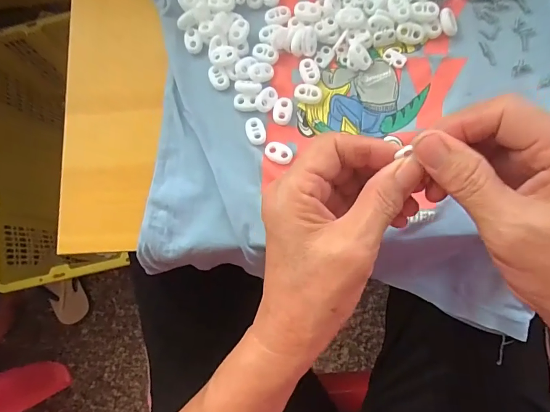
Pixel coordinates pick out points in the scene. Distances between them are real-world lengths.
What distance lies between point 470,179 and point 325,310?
96 millimetres

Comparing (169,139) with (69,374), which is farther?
(69,374)

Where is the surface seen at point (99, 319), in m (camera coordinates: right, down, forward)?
(-0.384, 0.249, 0.822)

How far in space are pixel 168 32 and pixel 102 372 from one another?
76.1 cm

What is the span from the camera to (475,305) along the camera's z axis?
12.37 inches

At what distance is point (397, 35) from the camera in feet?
1.003

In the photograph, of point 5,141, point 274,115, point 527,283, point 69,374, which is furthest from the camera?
point 69,374

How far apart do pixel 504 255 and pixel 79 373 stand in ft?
2.947

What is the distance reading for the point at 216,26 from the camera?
30.5 cm

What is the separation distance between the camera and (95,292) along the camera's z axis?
0.826 meters

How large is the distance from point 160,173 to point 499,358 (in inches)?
12.73

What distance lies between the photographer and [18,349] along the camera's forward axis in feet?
2.767

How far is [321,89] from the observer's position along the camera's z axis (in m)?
0.307

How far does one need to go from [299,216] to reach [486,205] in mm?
90

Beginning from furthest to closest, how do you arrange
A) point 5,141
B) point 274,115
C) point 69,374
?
point 69,374 → point 5,141 → point 274,115

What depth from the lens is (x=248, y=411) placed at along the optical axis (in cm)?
20.6

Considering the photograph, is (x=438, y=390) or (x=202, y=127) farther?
(x=438, y=390)

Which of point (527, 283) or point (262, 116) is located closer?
point (527, 283)

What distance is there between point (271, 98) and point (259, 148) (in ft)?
0.139

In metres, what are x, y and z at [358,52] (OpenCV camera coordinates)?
(0.067, -0.123, 0.301)

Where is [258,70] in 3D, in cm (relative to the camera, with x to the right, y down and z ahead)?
(-1.4, -11.1, 30.5)

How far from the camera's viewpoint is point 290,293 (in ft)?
0.638

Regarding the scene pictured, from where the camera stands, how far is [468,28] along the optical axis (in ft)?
1.000
